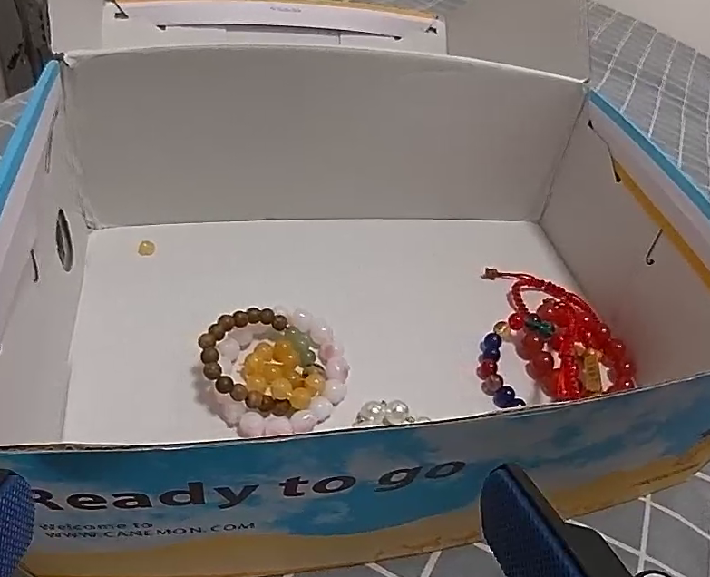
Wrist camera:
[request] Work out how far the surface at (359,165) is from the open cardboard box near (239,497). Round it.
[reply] ~10 in
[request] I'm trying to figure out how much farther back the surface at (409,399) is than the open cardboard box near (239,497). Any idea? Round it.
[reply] ~5 in
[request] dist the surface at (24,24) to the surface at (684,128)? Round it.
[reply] ~40 in
